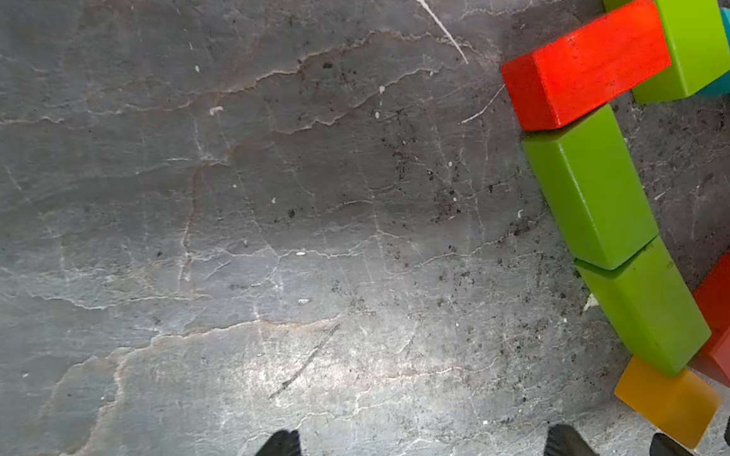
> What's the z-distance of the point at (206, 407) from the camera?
7.0 in
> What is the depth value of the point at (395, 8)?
6.6 in
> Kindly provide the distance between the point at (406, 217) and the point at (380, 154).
1.1 in
